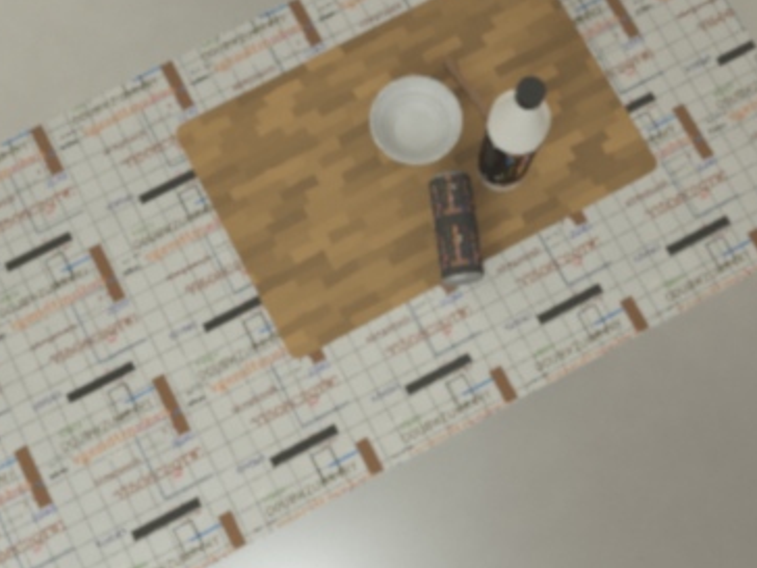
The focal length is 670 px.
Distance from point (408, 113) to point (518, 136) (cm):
21.4
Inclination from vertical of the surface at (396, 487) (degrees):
90
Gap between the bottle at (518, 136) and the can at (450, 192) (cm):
1.7
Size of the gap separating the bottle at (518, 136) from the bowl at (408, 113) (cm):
3.1
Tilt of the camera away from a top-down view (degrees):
11
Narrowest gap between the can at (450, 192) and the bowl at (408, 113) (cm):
2.1
